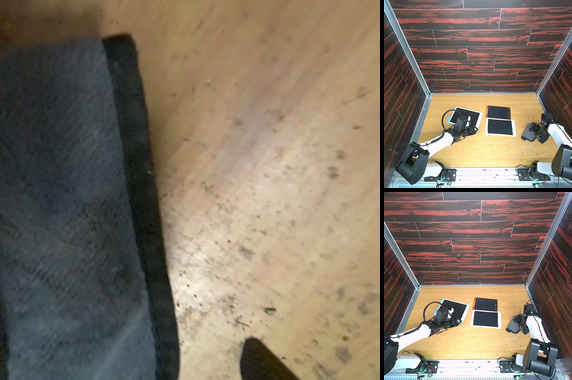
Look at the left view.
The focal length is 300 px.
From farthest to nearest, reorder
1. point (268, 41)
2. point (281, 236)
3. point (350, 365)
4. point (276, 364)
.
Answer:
point (350, 365), point (281, 236), point (268, 41), point (276, 364)

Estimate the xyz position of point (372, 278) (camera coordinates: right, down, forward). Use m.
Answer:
(0.078, 0.037, 0.160)

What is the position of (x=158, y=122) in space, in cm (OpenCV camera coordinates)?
(-1.4, -2.6, 12.6)

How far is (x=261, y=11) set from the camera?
11.9cm

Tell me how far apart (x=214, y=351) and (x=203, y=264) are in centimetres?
4.9

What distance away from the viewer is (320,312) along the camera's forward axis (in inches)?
6.42

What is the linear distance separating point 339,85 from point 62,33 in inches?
4.25

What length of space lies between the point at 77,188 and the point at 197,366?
119mm

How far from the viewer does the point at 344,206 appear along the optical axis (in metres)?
0.15

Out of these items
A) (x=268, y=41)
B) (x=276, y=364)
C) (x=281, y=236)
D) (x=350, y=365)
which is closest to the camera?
(x=276, y=364)

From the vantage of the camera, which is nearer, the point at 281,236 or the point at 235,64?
the point at 235,64

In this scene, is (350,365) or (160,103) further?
(350,365)

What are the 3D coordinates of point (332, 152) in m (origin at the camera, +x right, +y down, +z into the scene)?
(0.054, -0.014, 0.139)

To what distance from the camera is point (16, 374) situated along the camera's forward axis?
3.81 inches

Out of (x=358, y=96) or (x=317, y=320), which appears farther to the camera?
(x=317, y=320)

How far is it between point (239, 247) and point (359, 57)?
8.2cm

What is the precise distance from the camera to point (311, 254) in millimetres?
153

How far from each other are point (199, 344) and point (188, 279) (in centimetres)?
3.8

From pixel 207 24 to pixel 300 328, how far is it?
0.14m

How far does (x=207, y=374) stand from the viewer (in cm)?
17.1

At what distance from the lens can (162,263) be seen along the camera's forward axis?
13.8cm

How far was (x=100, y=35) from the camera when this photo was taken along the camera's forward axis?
0.11m

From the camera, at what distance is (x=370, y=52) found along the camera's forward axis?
5.08 inches
